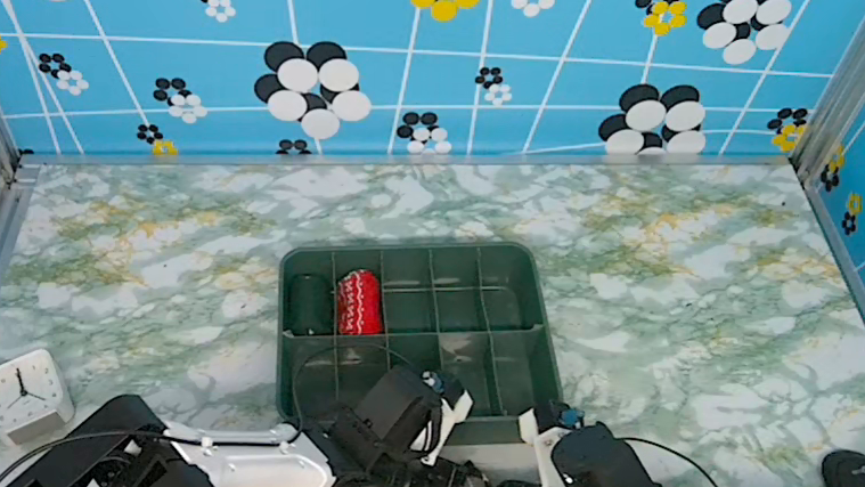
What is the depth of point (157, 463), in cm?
52.6
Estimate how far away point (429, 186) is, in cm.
119.2
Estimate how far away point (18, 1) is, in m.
1.07
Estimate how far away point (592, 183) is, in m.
1.20
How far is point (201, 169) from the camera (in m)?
1.22
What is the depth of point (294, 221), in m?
1.16
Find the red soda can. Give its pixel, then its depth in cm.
(360, 294), 100.6 cm
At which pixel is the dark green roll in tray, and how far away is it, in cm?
(309, 299), 100.7 cm
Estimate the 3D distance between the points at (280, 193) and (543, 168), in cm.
38.1
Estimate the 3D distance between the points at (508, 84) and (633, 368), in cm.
42.0
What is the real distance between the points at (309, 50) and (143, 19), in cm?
22.1
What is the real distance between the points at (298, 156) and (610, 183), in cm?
45.8
